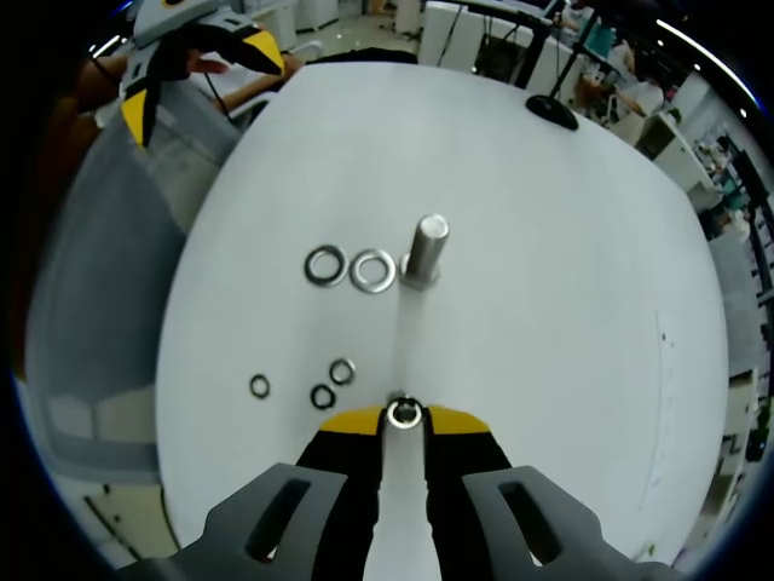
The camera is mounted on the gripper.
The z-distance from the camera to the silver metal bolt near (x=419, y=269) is 0.173 m.
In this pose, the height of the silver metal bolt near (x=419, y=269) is 0.066 m.
